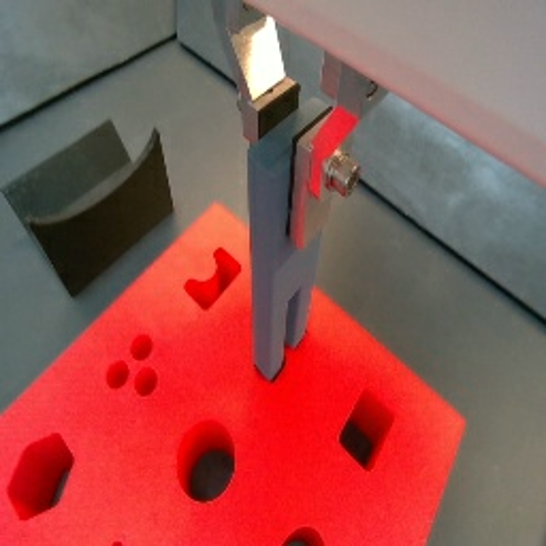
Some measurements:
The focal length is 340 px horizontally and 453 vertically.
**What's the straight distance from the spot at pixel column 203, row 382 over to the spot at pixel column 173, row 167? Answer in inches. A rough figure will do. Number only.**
9

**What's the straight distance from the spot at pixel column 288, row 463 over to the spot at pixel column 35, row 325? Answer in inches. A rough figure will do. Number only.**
10

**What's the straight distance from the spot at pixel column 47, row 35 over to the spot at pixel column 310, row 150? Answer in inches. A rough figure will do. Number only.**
19

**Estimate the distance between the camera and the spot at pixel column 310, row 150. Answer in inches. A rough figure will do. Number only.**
5

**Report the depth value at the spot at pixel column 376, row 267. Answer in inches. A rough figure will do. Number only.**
13

